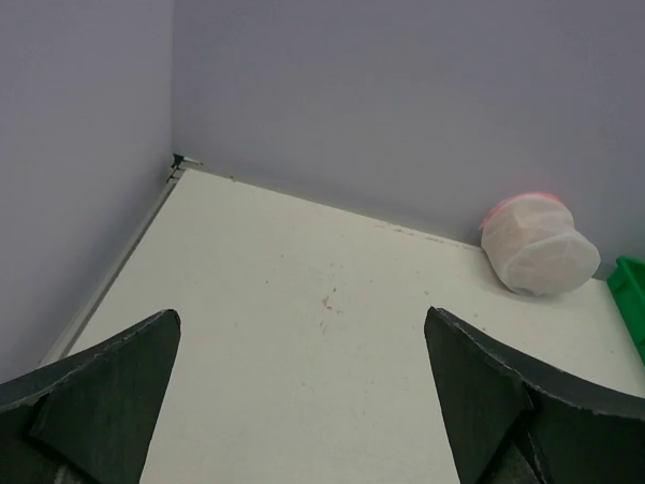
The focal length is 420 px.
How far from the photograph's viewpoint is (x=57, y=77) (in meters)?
0.422

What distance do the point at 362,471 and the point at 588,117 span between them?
2.099 feet

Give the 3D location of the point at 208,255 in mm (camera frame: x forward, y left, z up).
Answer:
(653, 176, -22)

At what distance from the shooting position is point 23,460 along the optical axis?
2.75 inches

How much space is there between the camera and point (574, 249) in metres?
0.676

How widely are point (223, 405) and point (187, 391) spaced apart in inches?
1.83

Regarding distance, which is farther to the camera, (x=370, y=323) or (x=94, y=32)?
(x=370, y=323)

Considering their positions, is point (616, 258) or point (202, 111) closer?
point (202, 111)

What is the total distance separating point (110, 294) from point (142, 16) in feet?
1.227

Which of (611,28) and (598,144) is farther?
(598,144)

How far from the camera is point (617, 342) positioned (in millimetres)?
733

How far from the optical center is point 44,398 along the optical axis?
0.076 meters

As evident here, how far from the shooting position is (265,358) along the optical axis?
550 millimetres

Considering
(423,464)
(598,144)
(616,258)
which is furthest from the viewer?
(616,258)

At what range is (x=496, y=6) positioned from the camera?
0.585 meters

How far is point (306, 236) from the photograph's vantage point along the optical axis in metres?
0.736

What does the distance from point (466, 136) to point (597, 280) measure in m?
0.437

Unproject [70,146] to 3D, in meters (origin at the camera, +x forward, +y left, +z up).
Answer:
(0.472, 0.283, 0.107)

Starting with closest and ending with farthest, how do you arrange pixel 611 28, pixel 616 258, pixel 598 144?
1. pixel 611 28
2. pixel 598 144
3. pixel 616 258

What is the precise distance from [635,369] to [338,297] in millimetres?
531

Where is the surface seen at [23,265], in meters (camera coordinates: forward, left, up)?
(0.441, 0.315, -0.025)

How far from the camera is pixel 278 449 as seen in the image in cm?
47.3

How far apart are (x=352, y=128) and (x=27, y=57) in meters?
0.483
